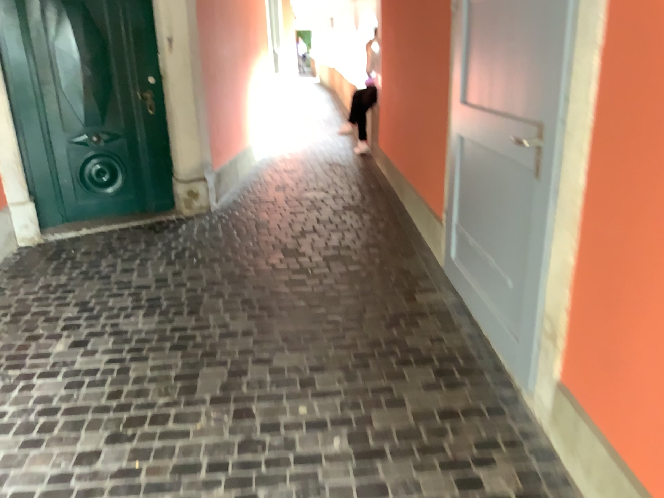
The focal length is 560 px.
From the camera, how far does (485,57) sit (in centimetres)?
258

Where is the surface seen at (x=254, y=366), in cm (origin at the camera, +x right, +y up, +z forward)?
(-33, -54, 257)

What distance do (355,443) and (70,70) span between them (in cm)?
357

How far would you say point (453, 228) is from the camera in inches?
128

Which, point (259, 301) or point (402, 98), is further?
point (402, 98)

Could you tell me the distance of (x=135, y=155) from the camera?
455cm

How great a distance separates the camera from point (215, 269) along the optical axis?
12.0 feet

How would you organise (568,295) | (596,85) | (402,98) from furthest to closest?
(402,98)
(568,295)
(596,85)

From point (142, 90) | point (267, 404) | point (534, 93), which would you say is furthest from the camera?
point (142, 90)

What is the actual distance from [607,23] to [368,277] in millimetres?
2150

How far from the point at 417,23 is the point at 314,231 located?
5.72 feet

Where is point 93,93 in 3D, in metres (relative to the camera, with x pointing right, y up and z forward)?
(-1.79, 1.20, 4.27)

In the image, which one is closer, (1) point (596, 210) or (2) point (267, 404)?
(1) point (596, 210)

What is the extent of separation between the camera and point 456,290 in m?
3.23

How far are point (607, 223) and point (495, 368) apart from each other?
41.8 inches

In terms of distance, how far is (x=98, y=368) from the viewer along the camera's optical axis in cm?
257

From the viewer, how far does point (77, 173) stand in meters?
4.39

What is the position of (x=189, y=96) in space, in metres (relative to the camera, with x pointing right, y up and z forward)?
(-1.09, 1.22, 4.41)

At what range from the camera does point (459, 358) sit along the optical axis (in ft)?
8.50

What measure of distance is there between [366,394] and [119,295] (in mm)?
1728

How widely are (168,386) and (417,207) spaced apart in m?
2.52

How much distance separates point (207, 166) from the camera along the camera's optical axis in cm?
468

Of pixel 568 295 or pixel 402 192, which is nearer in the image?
pixel 568 295
